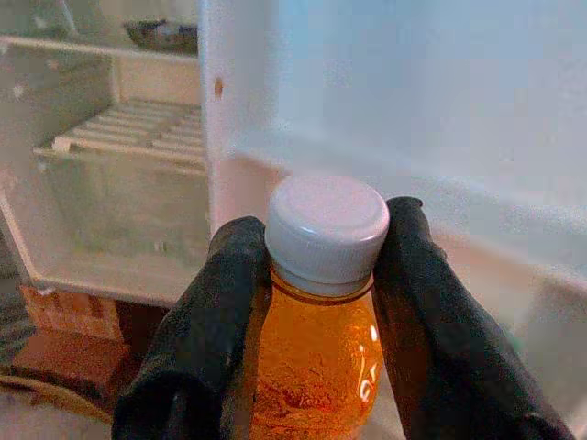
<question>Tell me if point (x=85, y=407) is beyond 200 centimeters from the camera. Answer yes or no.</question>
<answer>no</answer>
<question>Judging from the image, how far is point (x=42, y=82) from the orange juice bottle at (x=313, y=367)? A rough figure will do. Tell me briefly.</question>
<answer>About 72 centimeters, straight-line.</answer>
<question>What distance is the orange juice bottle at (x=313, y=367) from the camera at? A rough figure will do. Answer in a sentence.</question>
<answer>It's about 10 centimeters away.</answer>
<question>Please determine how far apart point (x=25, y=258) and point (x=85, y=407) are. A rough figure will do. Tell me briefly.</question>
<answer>About 31 centimeters, straight-line.</answer>
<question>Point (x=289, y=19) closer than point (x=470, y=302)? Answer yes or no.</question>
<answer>no</answer>
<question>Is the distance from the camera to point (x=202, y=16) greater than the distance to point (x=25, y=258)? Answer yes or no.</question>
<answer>no</answer>
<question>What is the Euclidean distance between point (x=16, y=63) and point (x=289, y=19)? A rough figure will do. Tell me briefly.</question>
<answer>Just about 51 centimeters.</answer>
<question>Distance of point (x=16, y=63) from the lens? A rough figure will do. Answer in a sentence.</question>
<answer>Its depth is about 57 centimeters.</answer>
